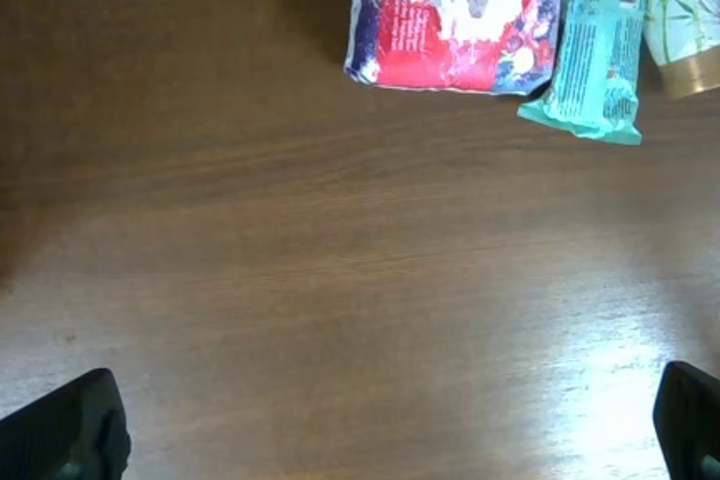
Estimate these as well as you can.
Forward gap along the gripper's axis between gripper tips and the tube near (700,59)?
About 29.3 centimetres
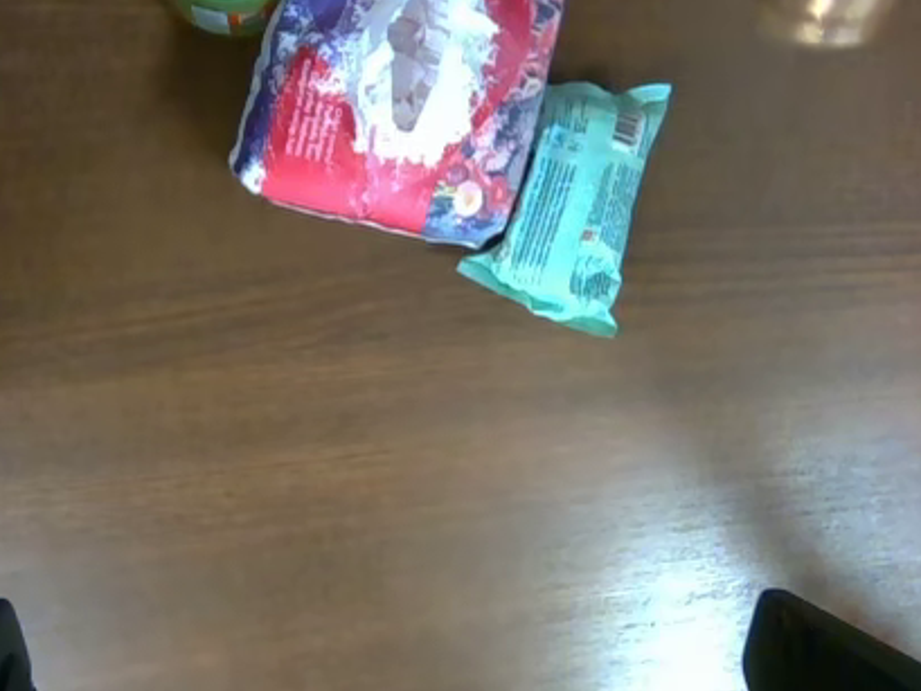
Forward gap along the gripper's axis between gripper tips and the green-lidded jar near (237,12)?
About 27.6 centimetres
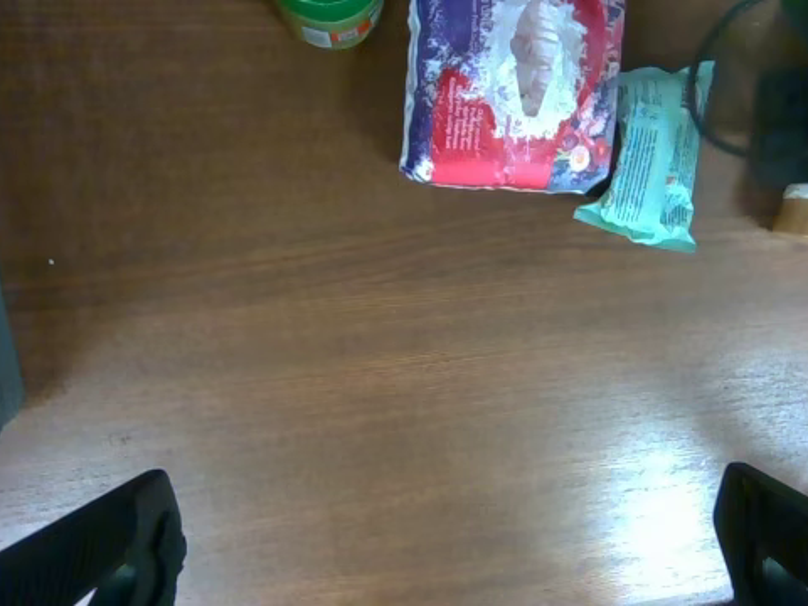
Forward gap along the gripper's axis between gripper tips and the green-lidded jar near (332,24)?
About 26.0 centimetres
